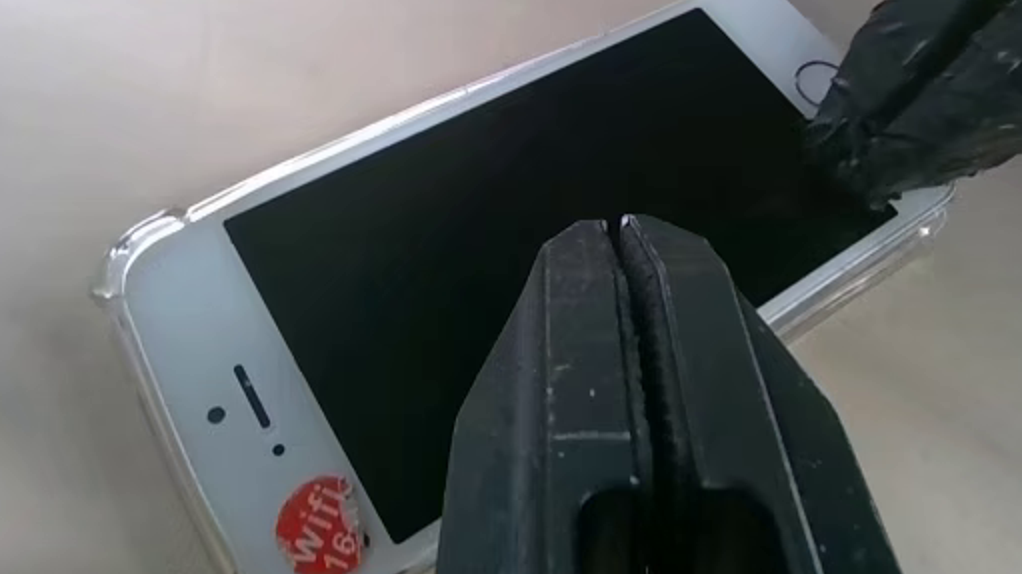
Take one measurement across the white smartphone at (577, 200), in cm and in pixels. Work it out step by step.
Actual span ≈ 12.4 cm
Edges: (182, 480), (817, 31)
Span in pixels = sqrt((817 - 182)^2 + (480 - 31)^2) = 778 px
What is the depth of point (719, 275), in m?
0.074
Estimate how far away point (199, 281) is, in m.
0.108
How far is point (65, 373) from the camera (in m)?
0.107
